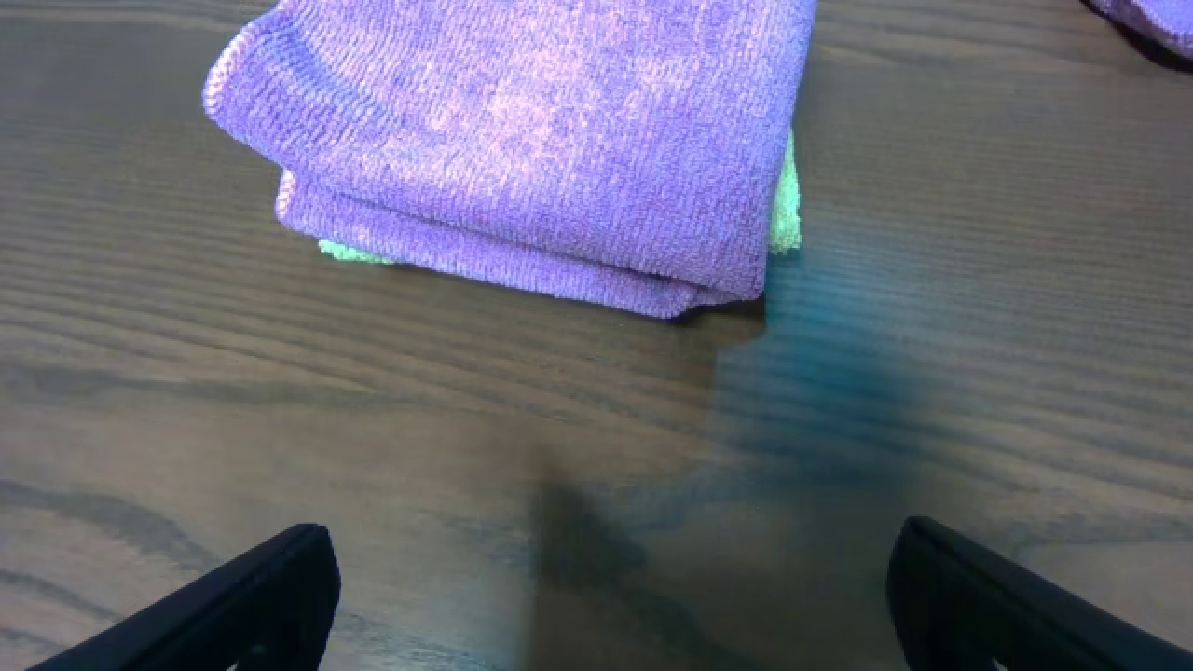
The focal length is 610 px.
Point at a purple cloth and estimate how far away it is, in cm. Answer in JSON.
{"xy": [524, 142], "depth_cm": 15.0}
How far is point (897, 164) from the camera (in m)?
0.227
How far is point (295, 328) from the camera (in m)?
0.219
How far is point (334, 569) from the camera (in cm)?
10.1
